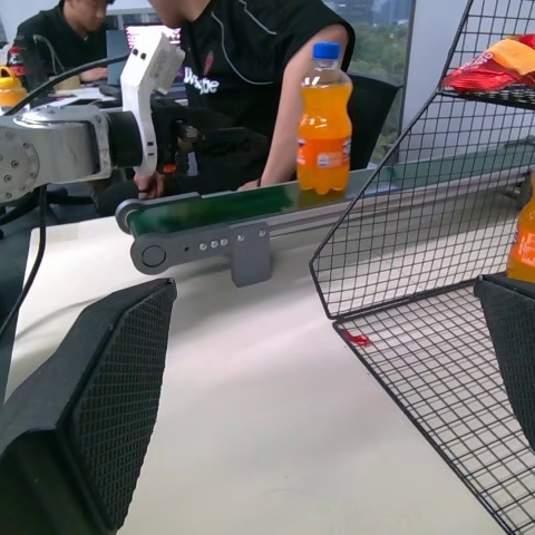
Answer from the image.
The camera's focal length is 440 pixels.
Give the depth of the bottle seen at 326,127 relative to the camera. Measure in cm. About 49.3 cm
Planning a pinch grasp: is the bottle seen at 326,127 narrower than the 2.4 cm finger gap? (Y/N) N
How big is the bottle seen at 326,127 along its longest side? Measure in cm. About 16.3 cm
